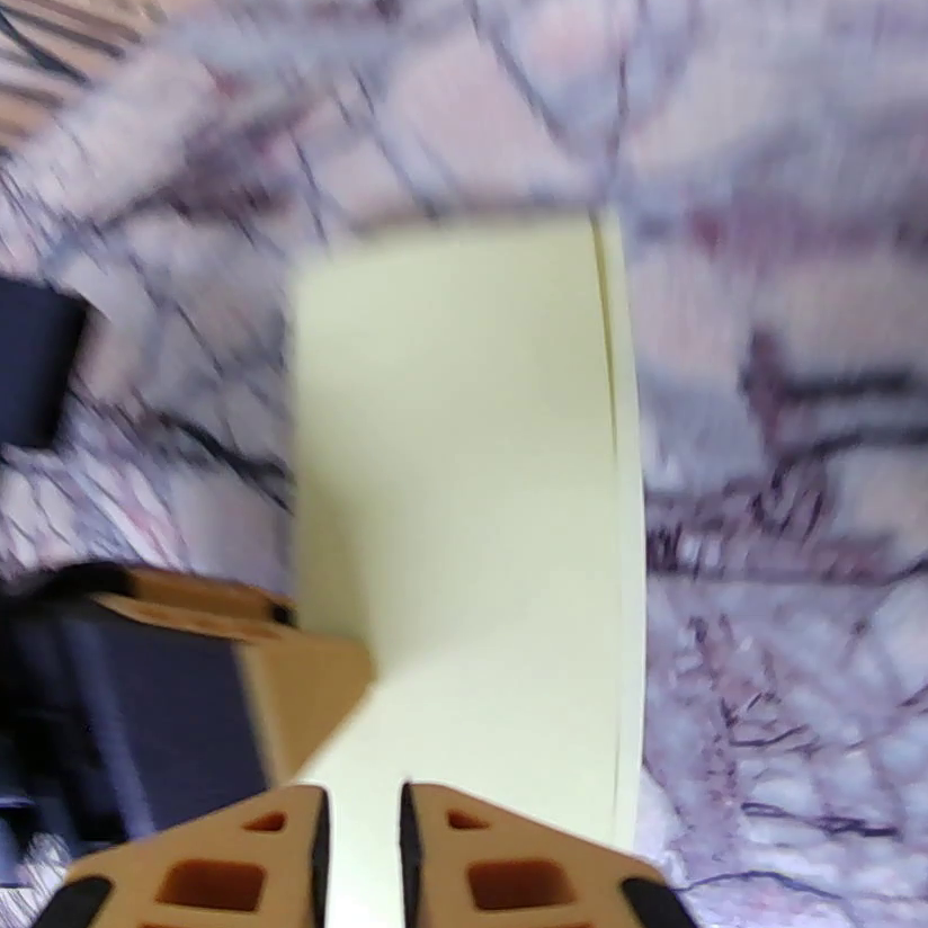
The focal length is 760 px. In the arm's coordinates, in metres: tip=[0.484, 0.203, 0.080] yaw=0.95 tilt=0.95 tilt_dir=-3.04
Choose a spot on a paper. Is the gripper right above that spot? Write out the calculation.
Paper: pixel (463, 473)
Where the gripper would land: (643, 652)
Gap right in the image ~ -0.049 m
Gap up in the image ~ 0.043 m
Image right, in the arm's axes = (cos(yaw), sin(yaw)) = (cos(0.95), sin(0.95)) = (0.582, 0.813)
Image up, in the arm's axes = (-sin(yaw), cos(yaw)) = (-0.813, 0.582)
Move = gap right * image right + gap up * image up = -0.049 * (0.582, 0.813) + 0.043 * (-0.813, 0.582) = (-0.063, -0.015) m
New position = tip + move = (0.484, 0.203) + (-0.063, -0.015) = (0.421, 0.188) m
Distance to move = sqrt((-0.063)**2 + (-0.015)**2) = 0.065 m
Lined up (within 0.02 m)? 0.065 >= 0.02, so no
